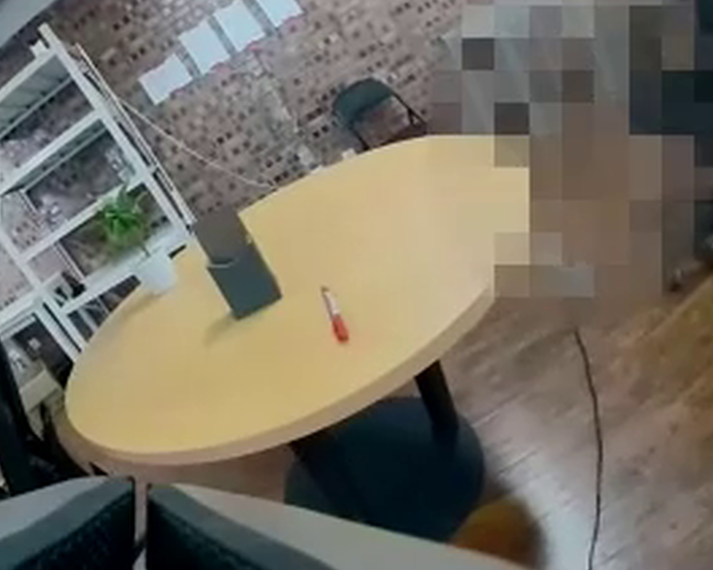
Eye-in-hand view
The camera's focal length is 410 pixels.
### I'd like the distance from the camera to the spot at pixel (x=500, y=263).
48.4 centimeters or so.

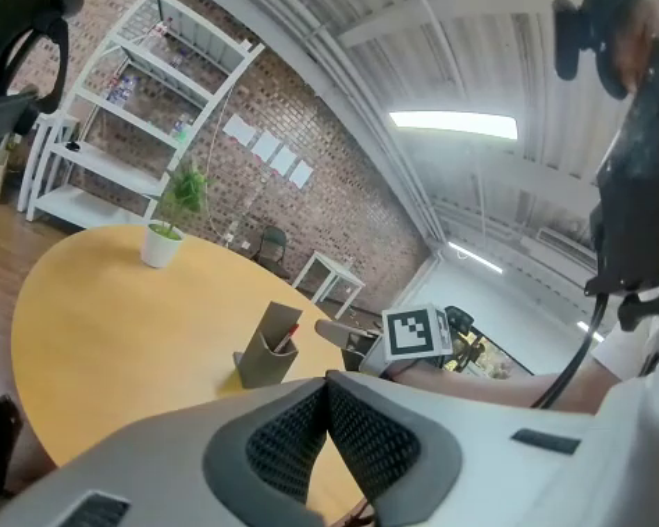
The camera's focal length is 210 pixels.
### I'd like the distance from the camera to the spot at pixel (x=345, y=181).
291.1 centimeters or so.

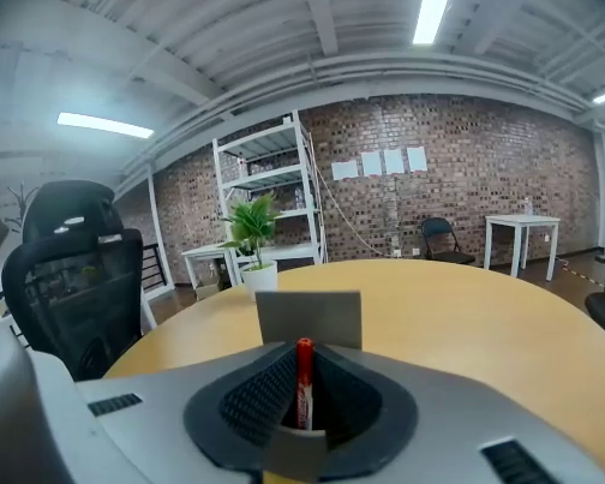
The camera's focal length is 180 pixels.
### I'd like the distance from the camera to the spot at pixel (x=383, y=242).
208.4 centimeters or so.

